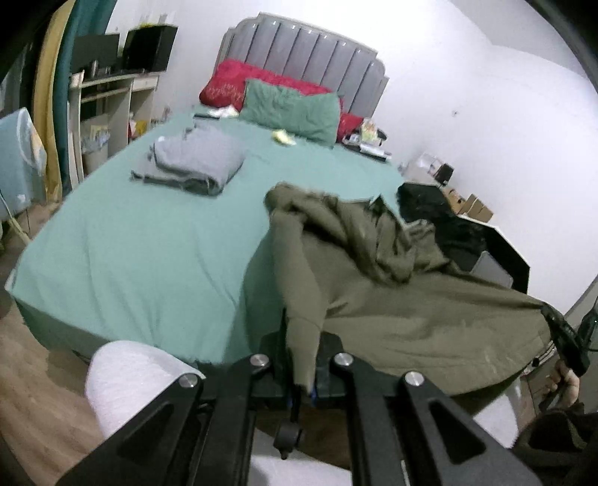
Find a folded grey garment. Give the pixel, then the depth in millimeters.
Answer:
(197,160), 545 millimeters

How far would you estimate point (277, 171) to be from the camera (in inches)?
32.19

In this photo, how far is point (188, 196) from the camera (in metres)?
0.552

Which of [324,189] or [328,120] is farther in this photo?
[328,120]

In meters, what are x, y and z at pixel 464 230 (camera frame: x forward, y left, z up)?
(0.754, -0.681, 0.101)

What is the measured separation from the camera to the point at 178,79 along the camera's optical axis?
143.6cm

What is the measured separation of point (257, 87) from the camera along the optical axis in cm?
125.5

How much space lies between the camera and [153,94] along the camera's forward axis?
4.408 ft

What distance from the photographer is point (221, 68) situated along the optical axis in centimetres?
122.5

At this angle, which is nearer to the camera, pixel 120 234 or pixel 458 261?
pixel 120 234

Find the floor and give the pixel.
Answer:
[33, 392]

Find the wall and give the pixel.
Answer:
(467,93)

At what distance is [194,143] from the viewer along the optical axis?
1.912ft

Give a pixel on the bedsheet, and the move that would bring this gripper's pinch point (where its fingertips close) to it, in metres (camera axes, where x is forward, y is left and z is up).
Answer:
(130, 243), offset (0.259, 0.348, 0.058)

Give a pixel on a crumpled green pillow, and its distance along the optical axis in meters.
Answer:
[292, 108], 1.254 meters

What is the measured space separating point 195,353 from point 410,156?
2.918 metres

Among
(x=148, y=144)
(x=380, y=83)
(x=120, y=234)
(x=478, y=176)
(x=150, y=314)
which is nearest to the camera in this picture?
(x=150, y=314)

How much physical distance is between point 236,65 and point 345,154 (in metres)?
1.128

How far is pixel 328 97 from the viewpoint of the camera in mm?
1232

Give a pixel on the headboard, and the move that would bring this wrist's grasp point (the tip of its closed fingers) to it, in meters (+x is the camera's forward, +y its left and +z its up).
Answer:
(299, 60), offset (1.352, -0.019, 1.744)

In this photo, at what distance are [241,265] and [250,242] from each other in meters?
0.074

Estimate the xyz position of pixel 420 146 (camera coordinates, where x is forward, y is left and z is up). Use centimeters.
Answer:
(227.7, -150.3, 132.0)

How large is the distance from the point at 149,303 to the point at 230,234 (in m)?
0.237
